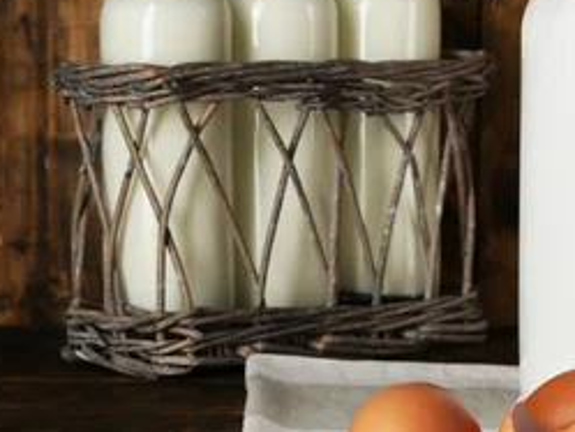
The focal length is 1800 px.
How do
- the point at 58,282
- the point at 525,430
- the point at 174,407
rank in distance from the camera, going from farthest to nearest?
1. the point at 58,282
2. the point at 174,407
3. the point at 525,430

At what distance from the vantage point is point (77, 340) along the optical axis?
1271 mm

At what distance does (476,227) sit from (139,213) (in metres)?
0.30

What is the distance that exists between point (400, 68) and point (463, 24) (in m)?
0.18

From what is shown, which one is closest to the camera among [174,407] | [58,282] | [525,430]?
[525,430]

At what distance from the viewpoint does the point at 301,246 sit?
1.29 m

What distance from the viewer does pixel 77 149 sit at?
4.66ft

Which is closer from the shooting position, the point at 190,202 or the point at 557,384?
the point at 557,384

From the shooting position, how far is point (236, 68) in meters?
1.20

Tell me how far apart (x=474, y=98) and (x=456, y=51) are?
7cm

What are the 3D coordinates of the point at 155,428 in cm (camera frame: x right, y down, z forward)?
(-8, 13, 111)

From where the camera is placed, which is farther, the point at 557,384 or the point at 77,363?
the point at 77,363

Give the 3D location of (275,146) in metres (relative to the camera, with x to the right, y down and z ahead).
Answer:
(-0.01, -0.05, 1.27)

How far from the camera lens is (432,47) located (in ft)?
4.25

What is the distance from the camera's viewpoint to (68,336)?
4.26ft

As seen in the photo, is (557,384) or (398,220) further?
(398,220)

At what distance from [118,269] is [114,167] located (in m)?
0.07

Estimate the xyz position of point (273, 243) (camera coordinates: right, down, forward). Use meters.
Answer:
(-0.01, 0.02, 1.28)

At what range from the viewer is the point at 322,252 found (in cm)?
128

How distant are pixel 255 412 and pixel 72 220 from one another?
1.16ft

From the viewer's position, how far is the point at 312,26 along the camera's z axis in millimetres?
1271

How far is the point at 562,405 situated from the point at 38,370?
49 cm

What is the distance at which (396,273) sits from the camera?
1.32m
